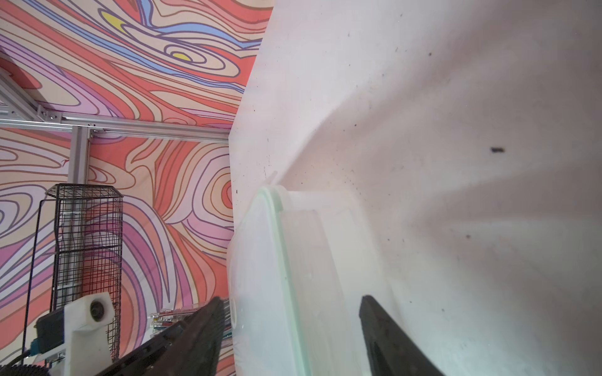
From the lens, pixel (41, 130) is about 523 mm away.
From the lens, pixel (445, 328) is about 110 mm away.
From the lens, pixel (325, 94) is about 201 mm away.
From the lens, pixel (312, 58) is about 222 mm away.
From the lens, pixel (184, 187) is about 630 mm away.
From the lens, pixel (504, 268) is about 89 mm away.
